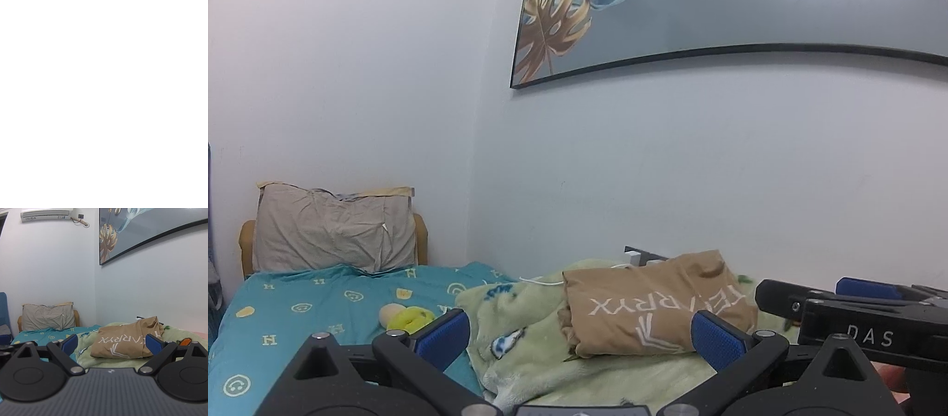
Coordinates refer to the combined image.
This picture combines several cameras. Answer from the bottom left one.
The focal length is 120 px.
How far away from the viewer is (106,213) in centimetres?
102.8

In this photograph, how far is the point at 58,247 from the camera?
1388 mm

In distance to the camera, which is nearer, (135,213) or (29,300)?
(135,213)

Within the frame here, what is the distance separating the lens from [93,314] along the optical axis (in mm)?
1700

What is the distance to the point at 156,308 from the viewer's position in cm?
68.1

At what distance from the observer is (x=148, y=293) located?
2.369 ft

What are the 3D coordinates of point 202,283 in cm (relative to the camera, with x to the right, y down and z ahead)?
(43.3, -12.2, 37.8)

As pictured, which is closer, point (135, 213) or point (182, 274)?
point (182, 274)

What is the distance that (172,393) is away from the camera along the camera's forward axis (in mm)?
35

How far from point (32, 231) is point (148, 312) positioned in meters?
1.842

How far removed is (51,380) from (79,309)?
62.95 inches

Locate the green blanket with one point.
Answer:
(182,336)

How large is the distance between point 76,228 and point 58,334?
1.481m

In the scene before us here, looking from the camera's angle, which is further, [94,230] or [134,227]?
[94,230]

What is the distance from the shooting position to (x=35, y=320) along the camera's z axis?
121.4 centimetres

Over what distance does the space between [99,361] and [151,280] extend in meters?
0.562

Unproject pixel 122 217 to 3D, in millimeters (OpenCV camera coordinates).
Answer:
(146, -820, 782)

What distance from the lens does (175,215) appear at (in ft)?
1.216
